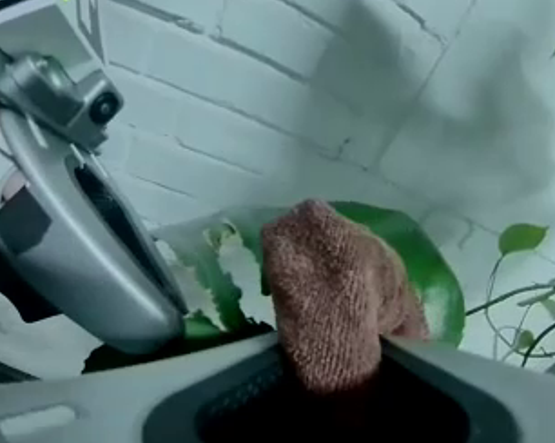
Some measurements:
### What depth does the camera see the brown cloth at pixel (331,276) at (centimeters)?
9.0cm

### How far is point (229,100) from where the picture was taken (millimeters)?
291mm

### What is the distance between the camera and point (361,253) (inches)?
3.6in

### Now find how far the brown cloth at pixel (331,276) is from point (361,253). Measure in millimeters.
14mm

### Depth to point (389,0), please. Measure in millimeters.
222mm

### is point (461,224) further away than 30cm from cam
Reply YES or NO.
YES

